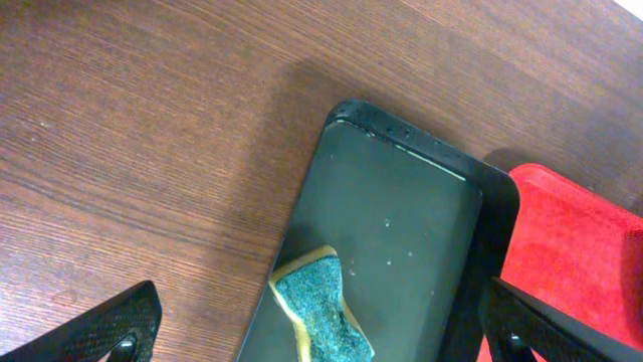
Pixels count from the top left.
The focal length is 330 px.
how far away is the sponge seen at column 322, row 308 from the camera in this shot 23.7 centimetres
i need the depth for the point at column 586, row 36 37.8 centimetres
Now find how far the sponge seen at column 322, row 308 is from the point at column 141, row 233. 14.1 centimetres
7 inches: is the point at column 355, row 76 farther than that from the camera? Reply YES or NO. YES
